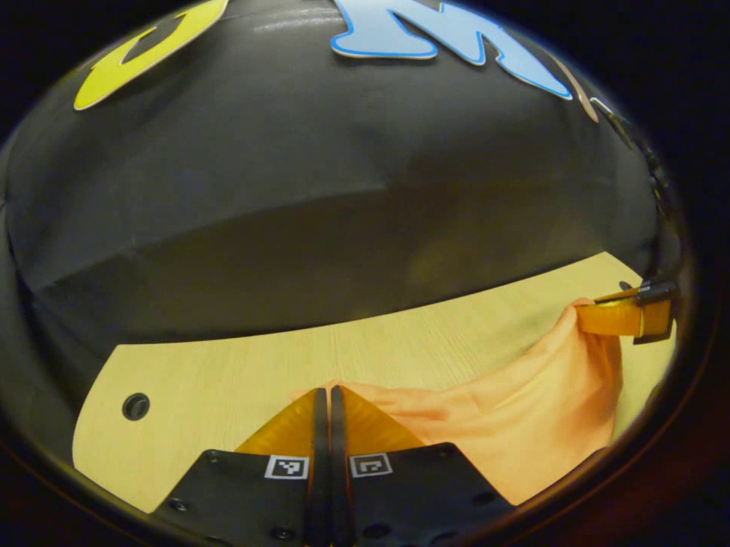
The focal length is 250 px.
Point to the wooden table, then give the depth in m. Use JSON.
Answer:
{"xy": [234, 372], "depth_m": 0.231}

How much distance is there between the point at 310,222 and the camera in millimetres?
248

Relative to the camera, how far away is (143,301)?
0.24m

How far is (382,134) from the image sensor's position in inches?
8.63

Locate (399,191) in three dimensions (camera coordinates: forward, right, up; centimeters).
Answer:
(25.1, 4.0, 10.0)

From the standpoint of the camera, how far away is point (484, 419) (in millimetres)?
158

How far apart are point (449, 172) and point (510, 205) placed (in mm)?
114

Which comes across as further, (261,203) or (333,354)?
(333,354)

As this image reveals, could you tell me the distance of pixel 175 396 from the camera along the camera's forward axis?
7.21 inches

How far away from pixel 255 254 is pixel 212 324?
0.14 m

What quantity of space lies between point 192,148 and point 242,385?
0.31 meters

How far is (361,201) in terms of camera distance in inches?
9.78

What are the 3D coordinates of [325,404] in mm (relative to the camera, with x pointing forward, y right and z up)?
(110, -18, -78)

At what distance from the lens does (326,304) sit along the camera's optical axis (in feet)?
0.98

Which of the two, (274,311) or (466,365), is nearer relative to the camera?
(466,365)

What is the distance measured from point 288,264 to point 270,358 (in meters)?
0.13

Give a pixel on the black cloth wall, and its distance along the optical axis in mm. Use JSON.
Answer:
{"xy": [295, 190], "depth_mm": 229}

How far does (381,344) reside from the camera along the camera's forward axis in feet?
0.90

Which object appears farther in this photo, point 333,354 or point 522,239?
point 522,239

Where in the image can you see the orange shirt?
(515, 425)
